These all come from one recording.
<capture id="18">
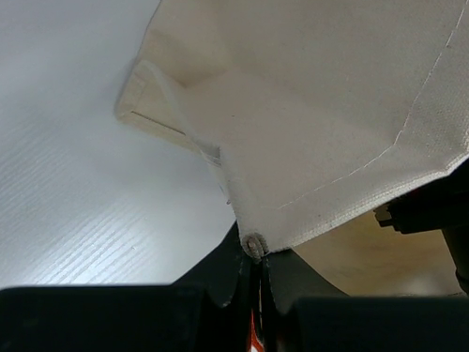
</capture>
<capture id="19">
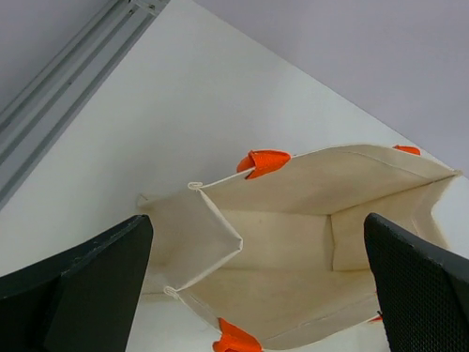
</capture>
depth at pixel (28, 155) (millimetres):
527
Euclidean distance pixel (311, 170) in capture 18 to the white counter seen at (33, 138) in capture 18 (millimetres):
206
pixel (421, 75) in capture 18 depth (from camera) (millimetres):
124
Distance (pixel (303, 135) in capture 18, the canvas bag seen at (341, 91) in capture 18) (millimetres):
25
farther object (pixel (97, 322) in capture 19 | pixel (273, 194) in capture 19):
pixel (273, 194) in capture 19
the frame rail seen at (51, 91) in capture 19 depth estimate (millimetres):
579
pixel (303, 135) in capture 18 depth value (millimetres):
153
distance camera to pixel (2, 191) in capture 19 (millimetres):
495
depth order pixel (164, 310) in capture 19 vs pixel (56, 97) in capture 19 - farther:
pixel (56, 97) in capture 19
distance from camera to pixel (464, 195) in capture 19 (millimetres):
796
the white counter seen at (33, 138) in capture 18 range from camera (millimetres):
255
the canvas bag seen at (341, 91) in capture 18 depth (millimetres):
153
